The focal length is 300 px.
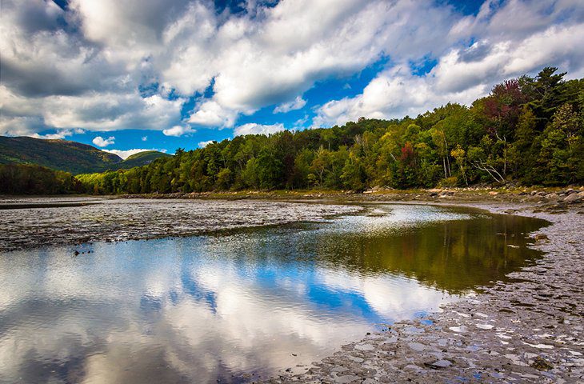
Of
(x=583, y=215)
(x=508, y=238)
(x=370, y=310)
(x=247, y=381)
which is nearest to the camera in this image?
(x=247, y=381)

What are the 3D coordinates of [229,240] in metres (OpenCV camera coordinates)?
(-4.68, 3.60, 22.44)

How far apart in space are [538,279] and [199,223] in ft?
96.6

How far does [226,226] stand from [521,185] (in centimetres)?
6248

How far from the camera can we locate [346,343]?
6.95 metres

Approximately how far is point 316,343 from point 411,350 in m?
2.08

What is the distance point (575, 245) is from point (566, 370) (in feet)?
51.9

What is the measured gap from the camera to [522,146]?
64.8 metres

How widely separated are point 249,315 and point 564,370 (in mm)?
7035

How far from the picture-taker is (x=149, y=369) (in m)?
6.06

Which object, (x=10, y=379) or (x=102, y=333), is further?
(x=102, y=333)

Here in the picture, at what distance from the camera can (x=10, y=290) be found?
11297 millimetres

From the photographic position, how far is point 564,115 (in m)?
57.8

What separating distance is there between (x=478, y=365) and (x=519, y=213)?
3847 cm

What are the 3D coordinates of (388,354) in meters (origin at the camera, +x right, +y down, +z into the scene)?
(2.02, 3.40, 6.32)

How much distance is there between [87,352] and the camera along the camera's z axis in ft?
22.3

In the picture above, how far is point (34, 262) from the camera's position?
51.4 ft

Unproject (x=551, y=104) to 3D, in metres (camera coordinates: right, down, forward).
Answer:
(56.04, -18.91, 65.06)

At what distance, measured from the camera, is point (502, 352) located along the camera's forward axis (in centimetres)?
613

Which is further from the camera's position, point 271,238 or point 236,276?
point 271,238

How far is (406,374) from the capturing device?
5.45m

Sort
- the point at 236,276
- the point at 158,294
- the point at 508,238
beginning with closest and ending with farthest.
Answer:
the point at 158,294 → the point at 236,276 → the point at 508,238
